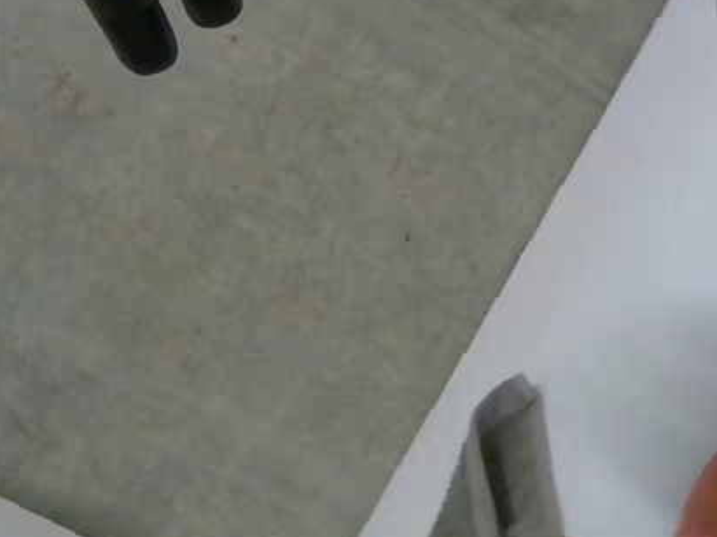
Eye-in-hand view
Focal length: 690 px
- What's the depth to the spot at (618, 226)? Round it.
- About 46 cm from the camera.
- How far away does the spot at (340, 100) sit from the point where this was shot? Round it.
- I'd say 60 cm.
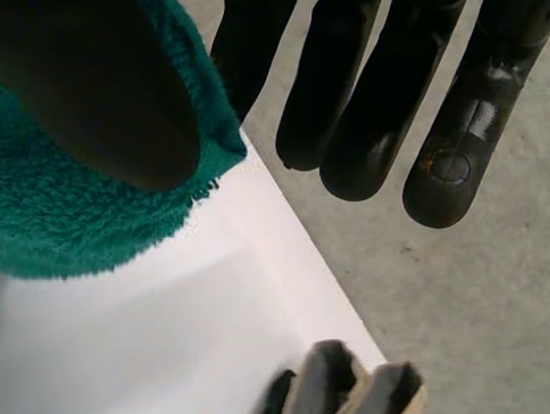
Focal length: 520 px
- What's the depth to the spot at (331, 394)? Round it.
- About 40 cm from the camera.
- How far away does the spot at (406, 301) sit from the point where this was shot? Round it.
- I'd say 70 cm.
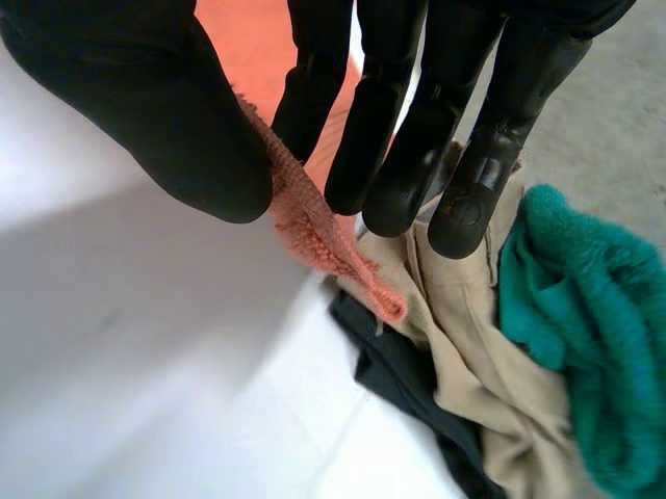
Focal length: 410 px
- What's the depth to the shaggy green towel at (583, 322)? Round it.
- About 22 cm from the camera.
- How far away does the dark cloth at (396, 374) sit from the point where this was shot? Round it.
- I'd say 27 cm.
